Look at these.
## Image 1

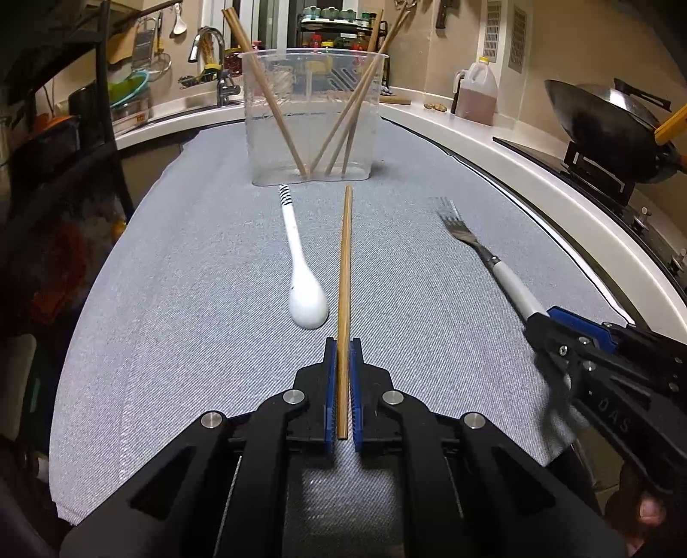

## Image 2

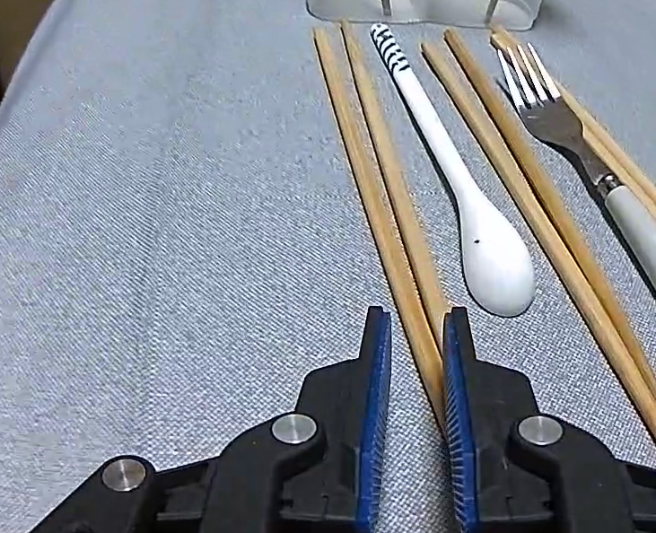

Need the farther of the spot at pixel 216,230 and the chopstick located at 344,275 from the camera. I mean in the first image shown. spot at pixel 216,230
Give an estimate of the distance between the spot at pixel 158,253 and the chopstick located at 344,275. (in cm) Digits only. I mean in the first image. 15.8
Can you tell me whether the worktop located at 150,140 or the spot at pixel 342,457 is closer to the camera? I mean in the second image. spot at pixel 342,457
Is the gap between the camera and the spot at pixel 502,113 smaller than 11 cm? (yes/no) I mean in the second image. no
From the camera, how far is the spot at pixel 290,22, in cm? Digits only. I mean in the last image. 28.2
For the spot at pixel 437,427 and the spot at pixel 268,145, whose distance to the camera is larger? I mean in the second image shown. spot at pixel 268,145
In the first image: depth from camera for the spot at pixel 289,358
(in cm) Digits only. 12.8
